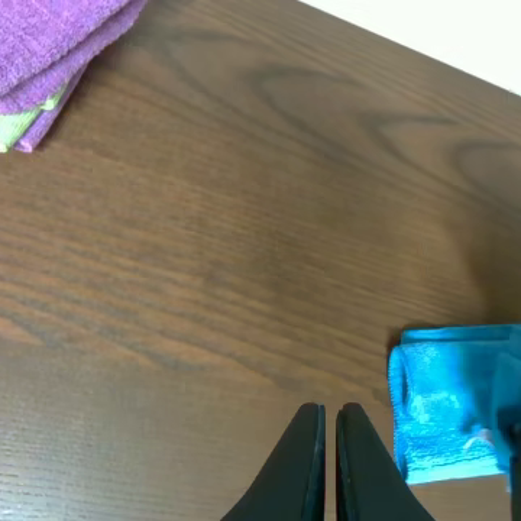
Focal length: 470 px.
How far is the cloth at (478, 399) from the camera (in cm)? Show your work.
True span ≈ 12.1 cm
Edge pixels: (472, 326), (486, 476)
Span in the image = √((486 - 472)² + (476 - 326)²) = 151 px
Distance = focal length · true span / span in the image = 470 · 12.1 / 151 = 37.7 cm
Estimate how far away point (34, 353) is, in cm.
30.5
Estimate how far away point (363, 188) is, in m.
0.421
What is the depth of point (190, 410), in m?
0.330
